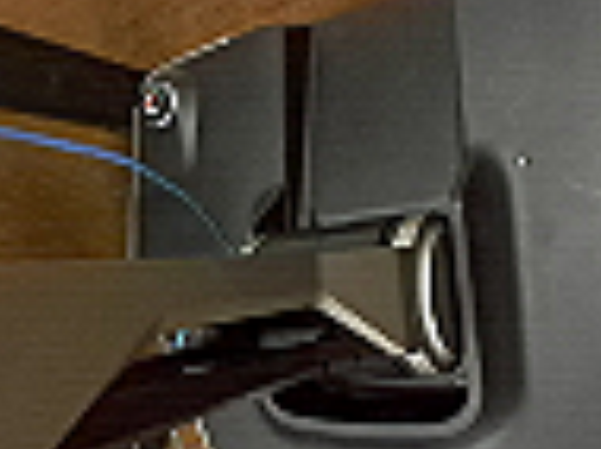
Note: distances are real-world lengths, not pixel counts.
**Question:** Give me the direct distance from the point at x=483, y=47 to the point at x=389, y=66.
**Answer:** 5.0 inches

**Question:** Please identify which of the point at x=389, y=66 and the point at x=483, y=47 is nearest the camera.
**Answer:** the point at x=483, y=47

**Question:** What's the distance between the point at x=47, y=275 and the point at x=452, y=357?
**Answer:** 11.1 inches

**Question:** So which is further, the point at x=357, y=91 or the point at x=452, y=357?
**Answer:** the point at x=357, y=91

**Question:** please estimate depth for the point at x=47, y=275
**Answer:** 8.0 inches

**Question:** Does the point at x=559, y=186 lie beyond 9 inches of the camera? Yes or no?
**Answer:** yes

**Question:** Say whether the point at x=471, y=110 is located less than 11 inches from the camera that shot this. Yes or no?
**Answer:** no

